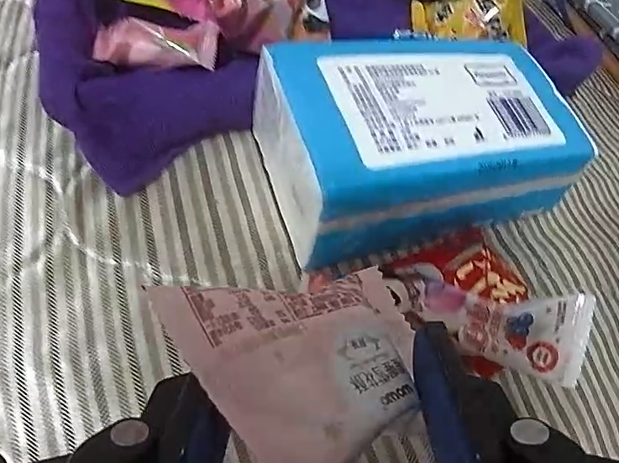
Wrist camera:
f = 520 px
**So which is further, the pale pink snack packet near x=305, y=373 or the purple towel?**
the purple towel

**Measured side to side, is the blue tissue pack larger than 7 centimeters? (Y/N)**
Y

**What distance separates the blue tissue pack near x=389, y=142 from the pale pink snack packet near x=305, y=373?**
12.4 centimeters

